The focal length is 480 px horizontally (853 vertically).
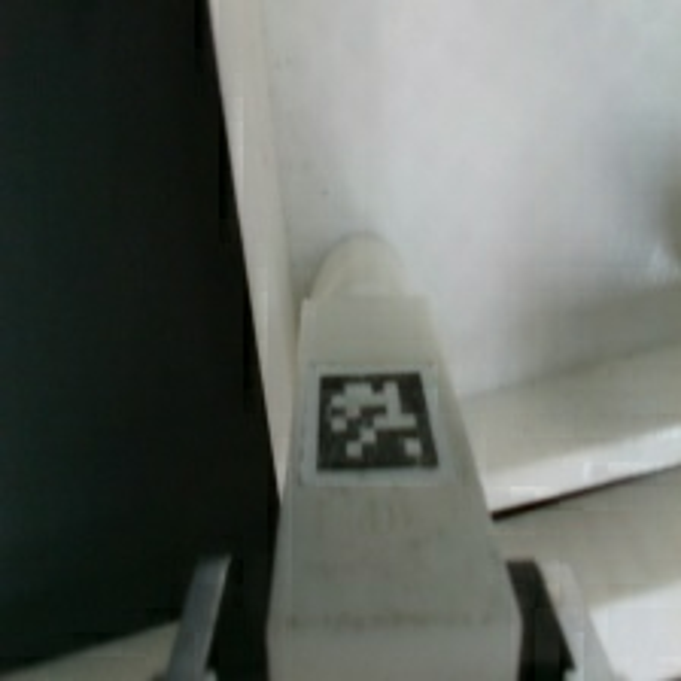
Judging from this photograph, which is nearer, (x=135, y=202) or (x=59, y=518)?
(x=135, y=202)

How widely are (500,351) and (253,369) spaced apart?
76 millimetres

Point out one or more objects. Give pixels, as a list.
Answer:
- leg (375, 421)

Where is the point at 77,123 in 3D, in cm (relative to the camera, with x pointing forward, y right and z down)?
(13.3, -7.4, -3.3)

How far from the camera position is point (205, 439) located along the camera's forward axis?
0.154m

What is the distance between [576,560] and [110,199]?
0.148 metres

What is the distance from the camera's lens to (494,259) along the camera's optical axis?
14.0 centimetres

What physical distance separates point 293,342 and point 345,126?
37mm

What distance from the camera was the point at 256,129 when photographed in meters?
0.120

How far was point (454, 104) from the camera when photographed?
13.1 centimetres

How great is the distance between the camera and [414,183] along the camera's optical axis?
0.443ft

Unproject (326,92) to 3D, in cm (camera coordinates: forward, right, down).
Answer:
(12.9, -0.5, -3.7)

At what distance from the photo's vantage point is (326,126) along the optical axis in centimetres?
13.1

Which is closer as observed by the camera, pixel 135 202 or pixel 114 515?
pixel 135 202

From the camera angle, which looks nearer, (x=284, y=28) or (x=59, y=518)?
(x=284, y=28)

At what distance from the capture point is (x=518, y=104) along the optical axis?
0.131 m

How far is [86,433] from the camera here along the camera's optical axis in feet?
0.503
